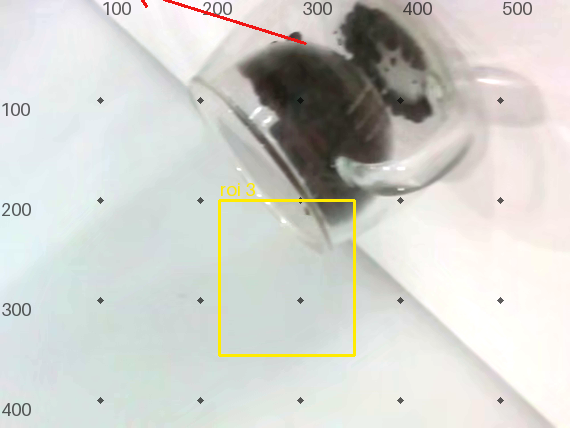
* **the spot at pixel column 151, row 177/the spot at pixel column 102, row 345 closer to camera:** spot at pixel column 102, row 345
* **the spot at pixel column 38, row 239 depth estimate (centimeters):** 57.5
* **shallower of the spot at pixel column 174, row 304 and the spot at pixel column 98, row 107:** spot at pixel column 174, row 304
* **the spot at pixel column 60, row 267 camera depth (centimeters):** 55.3
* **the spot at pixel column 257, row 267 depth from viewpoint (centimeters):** 51.5
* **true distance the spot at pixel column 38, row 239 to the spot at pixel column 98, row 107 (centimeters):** 18.5
